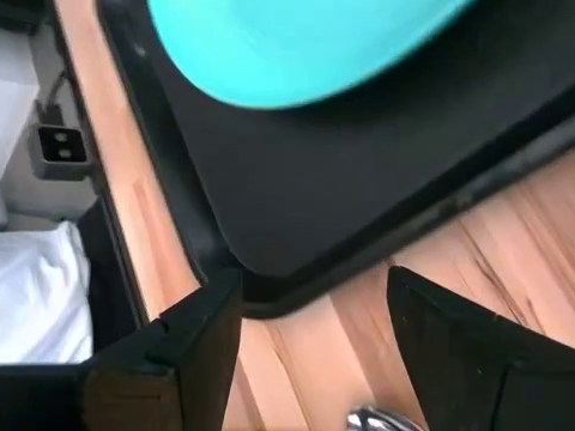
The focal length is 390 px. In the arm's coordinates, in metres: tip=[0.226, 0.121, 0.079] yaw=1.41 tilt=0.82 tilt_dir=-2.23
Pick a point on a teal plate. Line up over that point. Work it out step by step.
Teal plate: pixel (271, 54)
Going straight down, the gripper lands at: (443, 257)
Gap right in the picture ≈ -0.093 m
Gap up in the picture ≈ 0.113 m
Picture right, in the arm's axes = (cos(yaw), sin(yaw)) = (cos(1.41), sin(1.41)) = (0.160, 0.987)
Picture up, in the arm's axes = (-sin(yaw), cos(yaw)) = (-0.987, 0.160)
Move = gap right · picture right + gap up · picture up = -0.093 · (0.160, 0.987) + 0.113 · (-0.987, 0.160) = (-0.126, -0.074) m
Goal = tip + move = (0.226, 0.121) + (-0.126, -0.074) = (0.100, 0.047) m
Distance to move = √((-0.126)² + (-0.074)²) = 0.146 m
Lined up before the move (within 0.02 m)? 0.146 ≥ 0.02, so no
